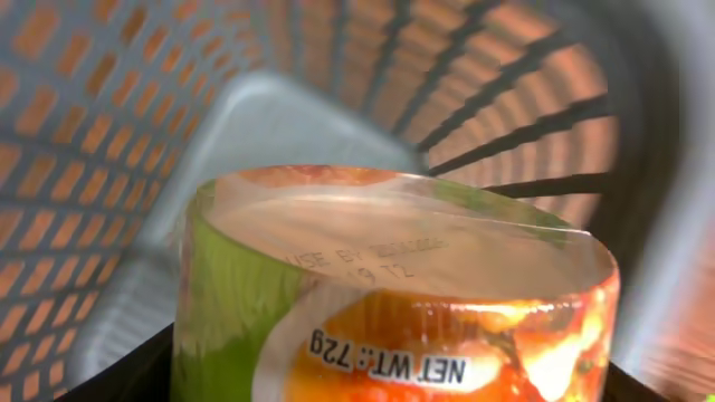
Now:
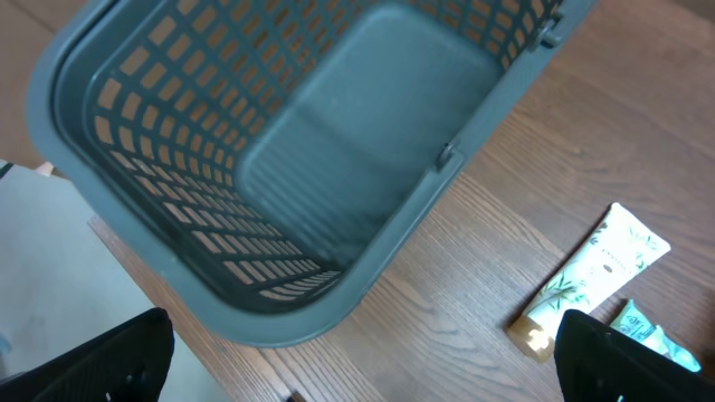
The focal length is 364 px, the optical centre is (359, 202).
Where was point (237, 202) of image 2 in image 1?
out of view
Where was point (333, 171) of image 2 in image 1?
hidden
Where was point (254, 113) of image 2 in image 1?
[72, 298]
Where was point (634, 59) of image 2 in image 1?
hidden
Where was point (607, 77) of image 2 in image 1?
hidden
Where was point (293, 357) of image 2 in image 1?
out of view
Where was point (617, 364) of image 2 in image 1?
on the gripper
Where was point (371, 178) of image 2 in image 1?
hidden
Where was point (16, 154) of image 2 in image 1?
out of view
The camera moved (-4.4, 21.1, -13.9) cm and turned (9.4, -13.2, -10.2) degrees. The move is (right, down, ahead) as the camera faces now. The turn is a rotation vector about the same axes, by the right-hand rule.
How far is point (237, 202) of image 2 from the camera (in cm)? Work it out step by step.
In image 1: out of view, so can't triangulate
Depth ≈ 44.7 cm
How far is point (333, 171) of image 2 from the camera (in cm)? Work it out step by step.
In image 1: hidden, so can't triangulate
Depth ≈ 48.9 cm
